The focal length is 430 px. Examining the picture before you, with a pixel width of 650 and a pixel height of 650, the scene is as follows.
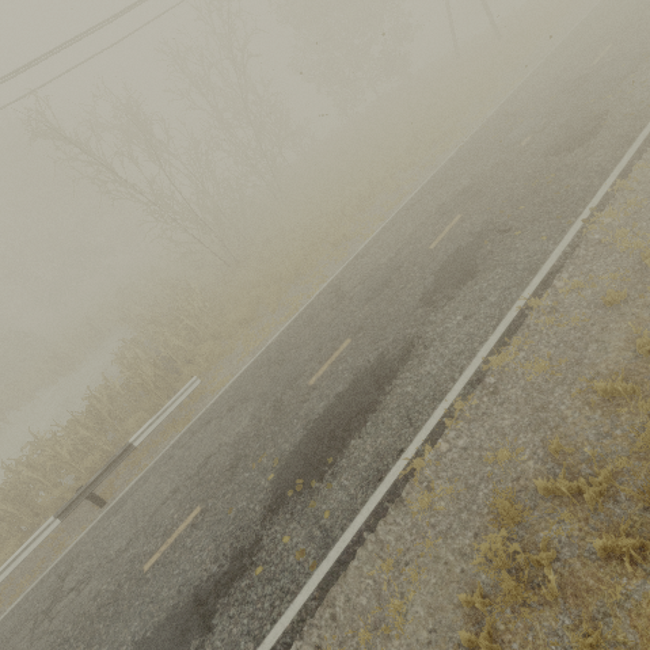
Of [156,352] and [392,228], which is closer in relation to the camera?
[392,228]

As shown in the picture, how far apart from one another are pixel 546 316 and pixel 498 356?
3.85ft

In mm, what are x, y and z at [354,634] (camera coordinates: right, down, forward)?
(420, 4214, 5988)

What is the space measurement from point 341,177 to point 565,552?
843 inches

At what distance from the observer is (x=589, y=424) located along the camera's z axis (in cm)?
617

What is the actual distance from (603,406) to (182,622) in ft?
25.1

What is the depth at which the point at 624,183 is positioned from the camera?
31.1 feet

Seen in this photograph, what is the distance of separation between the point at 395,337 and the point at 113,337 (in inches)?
956

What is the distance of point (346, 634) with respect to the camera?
605cm

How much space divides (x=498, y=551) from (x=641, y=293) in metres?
5.06

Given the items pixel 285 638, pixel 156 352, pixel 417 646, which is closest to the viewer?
pixel 417 646

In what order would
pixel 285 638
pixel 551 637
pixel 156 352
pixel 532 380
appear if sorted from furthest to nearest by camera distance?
pixel 156 352 > pixel 532 380 > pixel 285 638 > pixel 551 637

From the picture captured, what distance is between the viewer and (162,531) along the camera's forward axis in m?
9.67

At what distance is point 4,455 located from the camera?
23287 mm

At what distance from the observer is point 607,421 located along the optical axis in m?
6.05

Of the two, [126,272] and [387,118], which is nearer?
[387,118]

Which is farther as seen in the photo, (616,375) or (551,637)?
(616,375)

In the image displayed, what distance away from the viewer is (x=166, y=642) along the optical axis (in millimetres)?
7441

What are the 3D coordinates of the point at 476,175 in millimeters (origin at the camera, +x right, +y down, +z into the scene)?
(4931, -4829, 13790)
